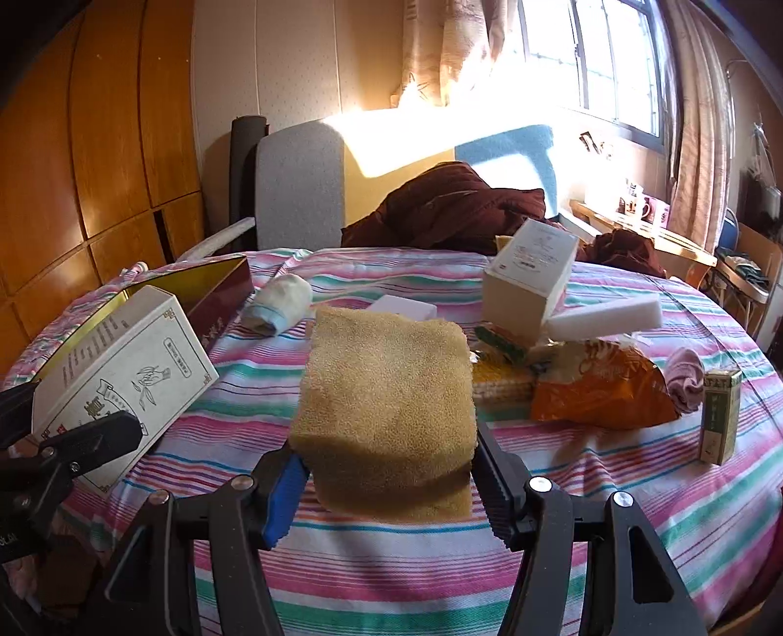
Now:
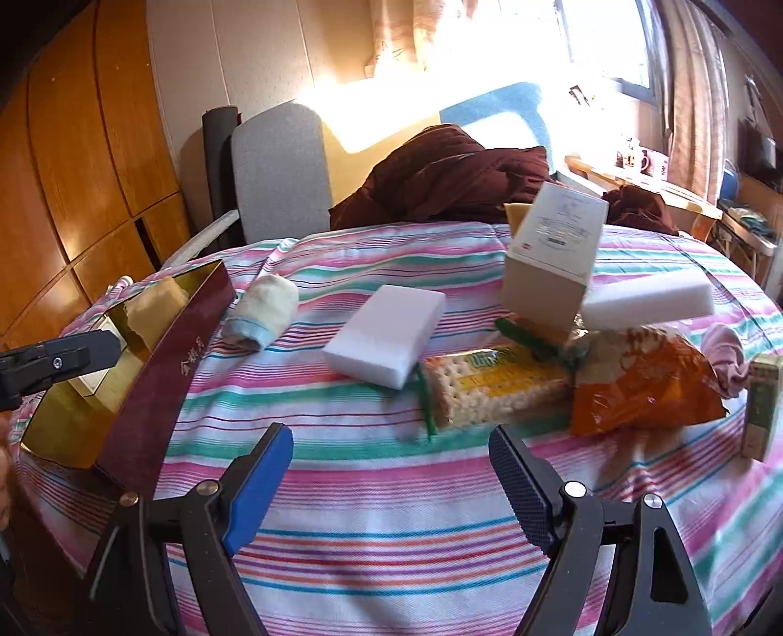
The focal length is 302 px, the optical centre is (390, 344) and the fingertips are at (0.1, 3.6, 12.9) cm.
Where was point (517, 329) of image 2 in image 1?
[494, 337]
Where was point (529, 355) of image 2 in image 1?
[502, 359]
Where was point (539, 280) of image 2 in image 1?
[510, 293]
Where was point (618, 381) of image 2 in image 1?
[576, 382]
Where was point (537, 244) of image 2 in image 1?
[511, 266]
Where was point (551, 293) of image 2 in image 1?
[519, 305]
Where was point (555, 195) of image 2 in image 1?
[534, 230]
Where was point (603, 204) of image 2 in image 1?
[574, 239]
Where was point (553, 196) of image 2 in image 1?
[532, 230]
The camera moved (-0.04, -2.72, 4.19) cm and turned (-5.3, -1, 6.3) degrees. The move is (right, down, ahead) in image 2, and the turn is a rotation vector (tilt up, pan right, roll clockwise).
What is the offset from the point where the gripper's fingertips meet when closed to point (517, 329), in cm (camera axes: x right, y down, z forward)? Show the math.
Same point in image 1: (494, 337)
Lens distortion: small
With the camera's turn undone = (494, 337) rotated by (5.3, 1, -6.3) degrees = (498, 297)
Shift in y = 297 - 329 = -32 px
Pixels from centre = 297 - 344 = -47 px
Depth = (focal length × move down - pixels from centre × move ahead) / shift = (302 × (-2.72) - (-47) × 4.19) / (-32) = (-821.44 - (-196.93)) / (-32) = -624.51 / (-32) = 19.5 cm
Right of the camera ≈ 8.8 cm
Down from the camera ≈ -1.0 cm
From the fingertips = (right, down, depth) - fingertips = (8.8, -1.0, 19.5) - (0.1, 3.6, 12.9) = (8.7, -4.6, 6.6) cm
Would closing now pinch that exact spot? no
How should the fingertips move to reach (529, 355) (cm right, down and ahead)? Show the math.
Same point in image 1: (502, 359)
Lens distortion: small
With the camera's turn undone = (502, 359) rotated by (5.3, 1, -6.3) degrees = (508, 318)
Shift in y = 318 - 355 = -37 px
Pixels from centre = 318 - 344 = -26 px
Depth = (focal length × move down - pixels from centre × move ahead) / shift = (302 × (-2.72) - (-26) × 4.19) / (-37) = (-821.44 - (-108.94)) / (-37) = -712.5 / (-37) = 19.3 cm
Right of the camera ≈ 9.7 cm
Down from the camera ≈ 0.8 cm
From the fingertips = (right, down, depth) - fingertips = (9.7, 0.8, 19.3) - (0.1, 3.6, 12.9) = (9.6, -2.8, 6.4) cm
Would closing now pinch that exact spot? no
